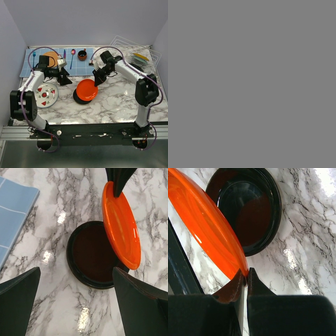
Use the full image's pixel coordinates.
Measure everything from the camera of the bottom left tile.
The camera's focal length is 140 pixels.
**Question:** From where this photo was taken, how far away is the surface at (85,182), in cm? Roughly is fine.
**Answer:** Approximately 38 centimetres

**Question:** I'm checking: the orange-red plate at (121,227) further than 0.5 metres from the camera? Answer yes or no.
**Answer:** No

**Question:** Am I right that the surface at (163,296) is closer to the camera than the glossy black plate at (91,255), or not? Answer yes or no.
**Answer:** Yes

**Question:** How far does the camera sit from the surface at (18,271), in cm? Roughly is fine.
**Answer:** Approximately 26 centimetres

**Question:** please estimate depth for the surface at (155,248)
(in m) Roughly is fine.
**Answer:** Approximately 0.38 metres

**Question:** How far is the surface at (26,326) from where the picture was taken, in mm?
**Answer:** Approximately 115 millimetres

